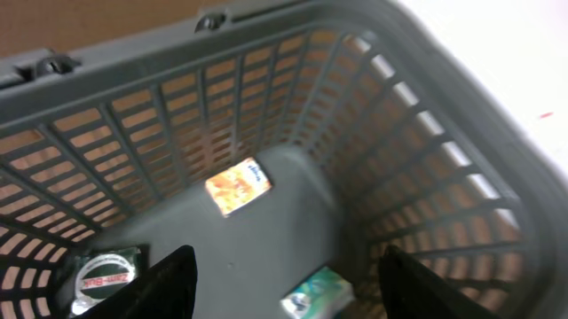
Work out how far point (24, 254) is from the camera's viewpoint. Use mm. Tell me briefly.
The z-distance from the camera to point (24, 254) is 269 mm.

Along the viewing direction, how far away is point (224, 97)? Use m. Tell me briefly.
Point (224, 97) lies at roughly 0.271 m from the camera.

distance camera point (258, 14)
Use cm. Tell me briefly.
The camera sees point (258, 14) at a depth of 21.5 cm.

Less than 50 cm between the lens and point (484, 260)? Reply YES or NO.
YES

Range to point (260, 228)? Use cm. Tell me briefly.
Point (260, 228) lies at roughly 39.6 cm from the camera.

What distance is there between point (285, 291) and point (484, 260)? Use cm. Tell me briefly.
The vector from point (285, 291) to point (484, 260) has a length of 22.8 cm.

